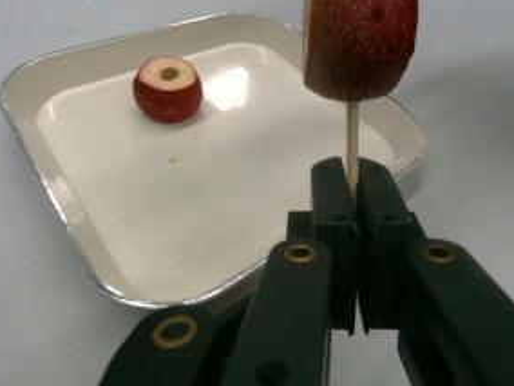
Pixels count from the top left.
I need the width of the red speckled fruit near x=165, y=82. I need it in cm. -> roughly 3.0 cm
